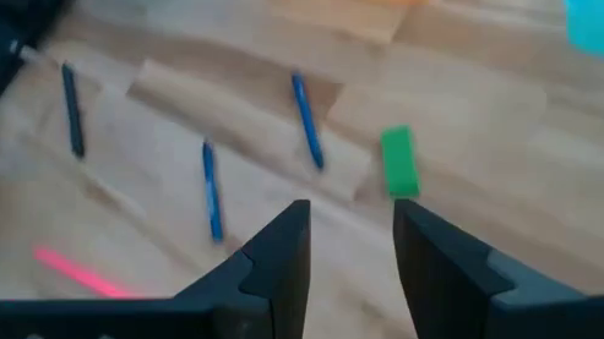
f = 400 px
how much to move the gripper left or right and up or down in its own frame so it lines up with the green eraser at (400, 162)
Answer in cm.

It's 4.3 centimeters right and 4.8 centimeters down.

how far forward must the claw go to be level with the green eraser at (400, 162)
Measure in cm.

Around 15.2 centimeters forward.

